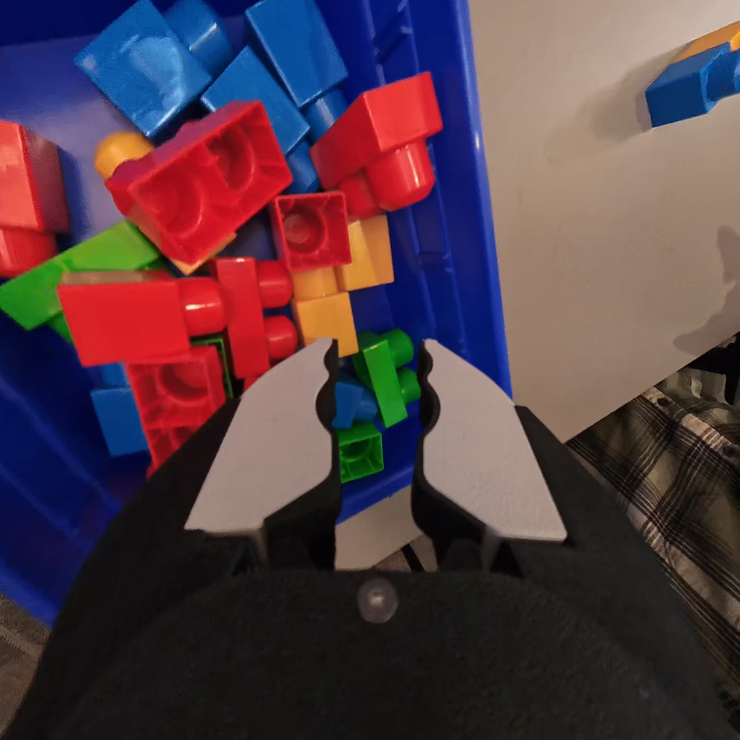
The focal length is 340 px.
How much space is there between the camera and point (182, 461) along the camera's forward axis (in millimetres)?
76

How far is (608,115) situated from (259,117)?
11.04 inches

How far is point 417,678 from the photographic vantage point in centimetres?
4.2

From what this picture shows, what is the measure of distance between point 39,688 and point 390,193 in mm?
156

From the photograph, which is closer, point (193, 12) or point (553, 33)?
point (193, 12)

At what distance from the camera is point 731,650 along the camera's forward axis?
1.015ft

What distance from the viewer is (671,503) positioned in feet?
1.334

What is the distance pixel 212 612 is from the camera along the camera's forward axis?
0.159 ft

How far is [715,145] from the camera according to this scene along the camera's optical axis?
0.310m

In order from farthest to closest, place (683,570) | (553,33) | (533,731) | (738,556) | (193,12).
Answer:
(683,570)
(738,556)
(553,33)
(193,12)
(533,731)

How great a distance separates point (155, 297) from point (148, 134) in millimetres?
70

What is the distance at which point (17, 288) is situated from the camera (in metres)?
0.144

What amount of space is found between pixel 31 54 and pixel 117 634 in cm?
22.4

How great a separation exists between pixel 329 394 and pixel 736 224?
1.721 ft

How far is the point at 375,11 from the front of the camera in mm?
138

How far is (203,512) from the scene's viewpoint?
0.066 metres

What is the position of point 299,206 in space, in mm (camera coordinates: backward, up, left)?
(-180, 88, 37)

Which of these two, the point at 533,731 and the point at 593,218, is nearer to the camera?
the point at 533,731

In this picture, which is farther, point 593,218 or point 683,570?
point 683,570

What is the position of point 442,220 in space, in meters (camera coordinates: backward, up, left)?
(-0.157, 0.071, -0.034)

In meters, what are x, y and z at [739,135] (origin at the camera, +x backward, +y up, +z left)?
(-0.316, 0.230, -0.362)

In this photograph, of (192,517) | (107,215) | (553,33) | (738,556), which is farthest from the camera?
(738,556)

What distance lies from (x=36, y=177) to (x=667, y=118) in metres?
0.416
